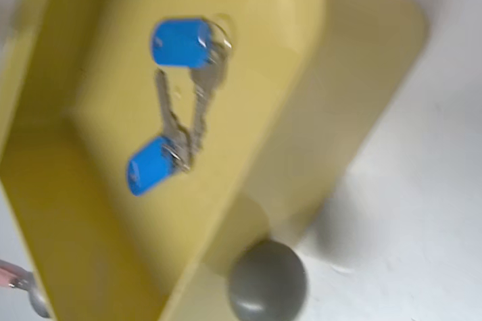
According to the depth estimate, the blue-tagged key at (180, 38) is 22 centimeters from the camera.
